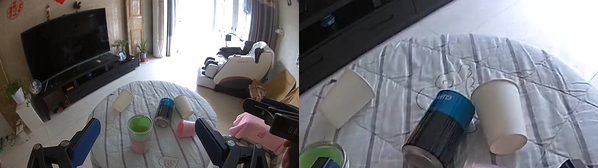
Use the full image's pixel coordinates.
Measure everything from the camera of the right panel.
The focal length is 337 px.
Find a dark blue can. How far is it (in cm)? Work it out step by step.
Position in the image: (438, 131)
Endpoints: (420, 118), (459, 145)
Apparent size = sqrt((459 - 420)^2 + (145 - 118)^2) = 47 px
Physical size ≈ 6.5 cm
Depth = focal length * physical size / apparent size = 337 * 6.5 / 47 = 46.6 cm
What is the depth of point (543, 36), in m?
1.833
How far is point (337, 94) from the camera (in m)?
0.551
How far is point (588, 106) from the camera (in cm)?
49.0
